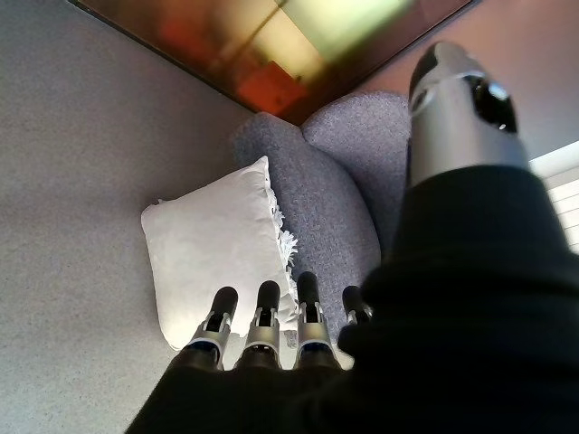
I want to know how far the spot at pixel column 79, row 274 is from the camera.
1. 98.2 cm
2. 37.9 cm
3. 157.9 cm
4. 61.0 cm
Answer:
4. 61.0 cm
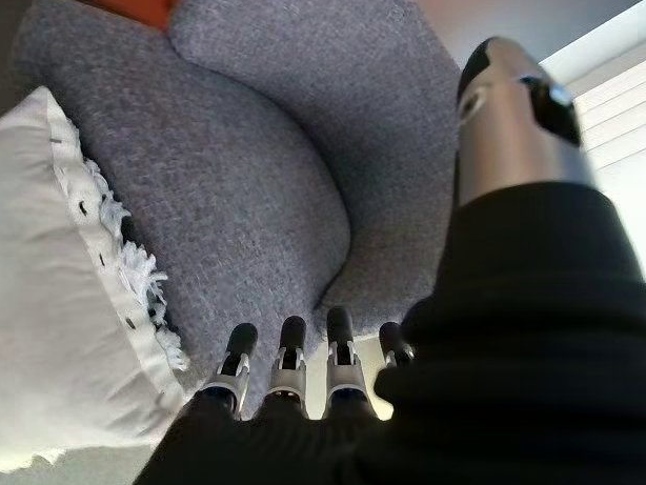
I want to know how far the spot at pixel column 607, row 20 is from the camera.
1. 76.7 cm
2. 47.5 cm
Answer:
1. 76.7 cm
